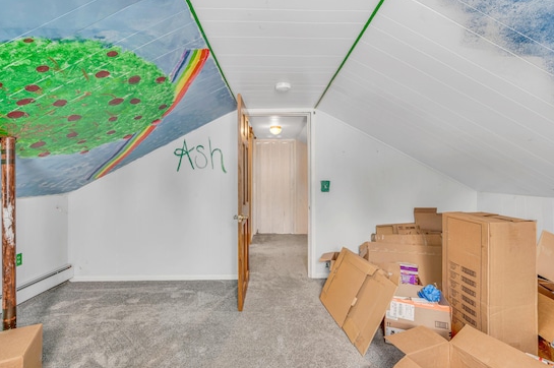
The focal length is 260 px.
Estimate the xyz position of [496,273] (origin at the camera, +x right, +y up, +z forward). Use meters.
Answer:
(1.31, -0.53, 1.50)

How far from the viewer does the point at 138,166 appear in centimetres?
316

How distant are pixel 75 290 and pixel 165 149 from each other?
1781 mm

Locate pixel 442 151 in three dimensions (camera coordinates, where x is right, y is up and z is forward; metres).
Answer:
(1.55, 0.30, 2.36)

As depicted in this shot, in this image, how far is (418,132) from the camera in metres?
2.24

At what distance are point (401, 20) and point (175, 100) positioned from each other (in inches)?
67.1

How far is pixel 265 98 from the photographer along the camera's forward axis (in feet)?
8.86

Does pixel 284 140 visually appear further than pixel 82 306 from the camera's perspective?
Yes

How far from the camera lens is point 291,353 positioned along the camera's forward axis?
71.4 inches

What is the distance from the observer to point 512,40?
97 cm

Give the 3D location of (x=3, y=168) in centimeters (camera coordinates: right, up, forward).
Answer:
(-167, 10, 166)

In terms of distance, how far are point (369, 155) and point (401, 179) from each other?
47 cm

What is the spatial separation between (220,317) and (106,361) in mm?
813

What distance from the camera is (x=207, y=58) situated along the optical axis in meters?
1.82

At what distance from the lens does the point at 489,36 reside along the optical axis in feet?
3.36

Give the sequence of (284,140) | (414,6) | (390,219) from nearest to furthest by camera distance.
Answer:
(414,6) < (390,219) < (284,140)

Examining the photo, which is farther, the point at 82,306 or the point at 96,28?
the point at 82,306

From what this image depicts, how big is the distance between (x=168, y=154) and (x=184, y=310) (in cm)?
174

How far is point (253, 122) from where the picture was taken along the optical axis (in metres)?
4.11

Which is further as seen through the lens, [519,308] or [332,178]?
[332,178]

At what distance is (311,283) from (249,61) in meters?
2.36

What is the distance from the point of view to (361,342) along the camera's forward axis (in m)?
1.83

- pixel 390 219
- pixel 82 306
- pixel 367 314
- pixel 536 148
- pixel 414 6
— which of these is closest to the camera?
pixel 414 6
